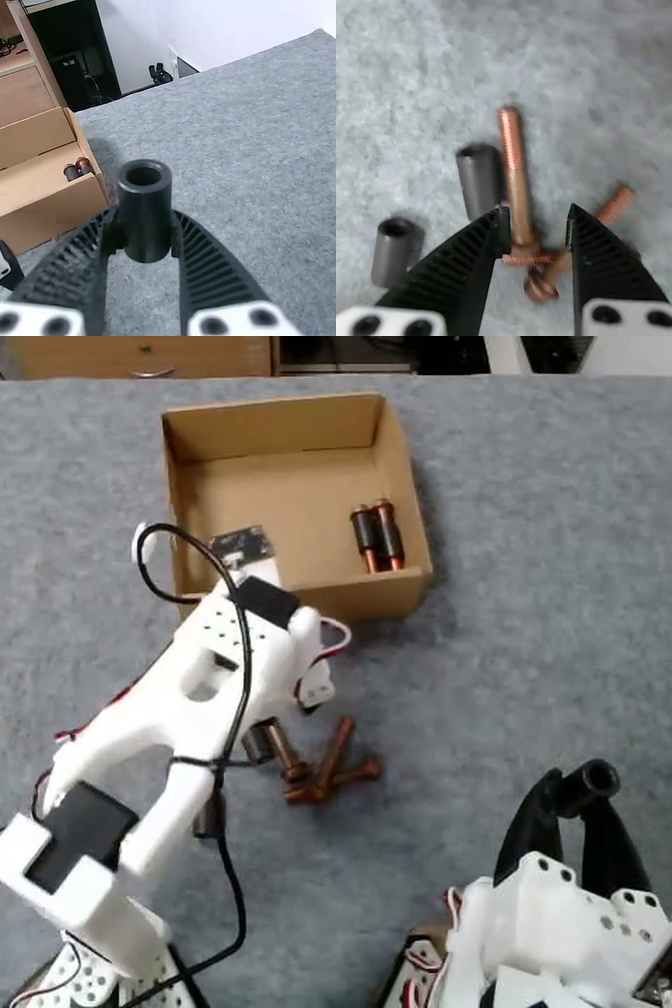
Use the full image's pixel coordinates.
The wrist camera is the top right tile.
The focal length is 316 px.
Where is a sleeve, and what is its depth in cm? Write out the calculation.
Pixel: (479, 180)
Edges: (461, 184), (503, 176)
Apparent size = sqrt((503 - 461)**2 + (184 - 176)**2) = 43 px
Physical size ~ 2.1 cm
Depth = focal length * physical size / apparent size = 316 * 2.1 / 43 = 15.4 cm
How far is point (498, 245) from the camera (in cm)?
12.0
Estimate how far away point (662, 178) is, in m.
0.160
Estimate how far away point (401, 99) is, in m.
0.138
